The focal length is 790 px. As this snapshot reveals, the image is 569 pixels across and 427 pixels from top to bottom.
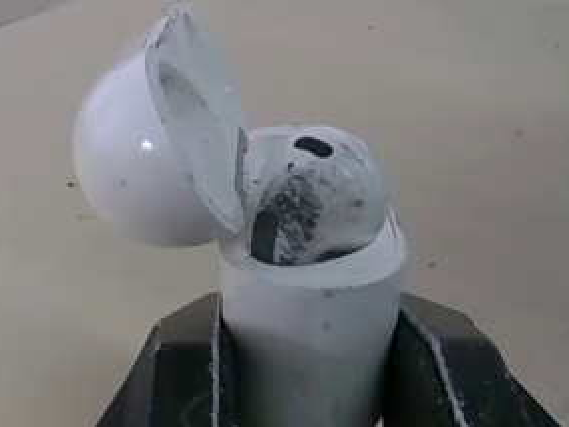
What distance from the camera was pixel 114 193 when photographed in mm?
72

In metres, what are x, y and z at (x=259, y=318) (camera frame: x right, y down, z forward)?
(-0.003, 0.010, 0.078)

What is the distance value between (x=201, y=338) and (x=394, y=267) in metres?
0.021

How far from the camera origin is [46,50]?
12.90 inches

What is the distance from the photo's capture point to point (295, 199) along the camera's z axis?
0.263 feet

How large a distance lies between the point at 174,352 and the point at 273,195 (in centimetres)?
1.9

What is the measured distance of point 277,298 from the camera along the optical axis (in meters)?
0.076

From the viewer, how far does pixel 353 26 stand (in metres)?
0.383

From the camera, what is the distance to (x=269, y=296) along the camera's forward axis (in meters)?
0.076

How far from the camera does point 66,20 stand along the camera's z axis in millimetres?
356

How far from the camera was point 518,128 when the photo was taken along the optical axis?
30.0 centimetres

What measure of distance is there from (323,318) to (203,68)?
3.2 centimetres

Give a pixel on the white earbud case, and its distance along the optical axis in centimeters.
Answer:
(307,314), 7.6 centimeters

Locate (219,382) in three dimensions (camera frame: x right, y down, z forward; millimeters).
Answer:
(-6, 16, 72)

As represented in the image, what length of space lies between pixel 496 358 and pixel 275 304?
22 mm
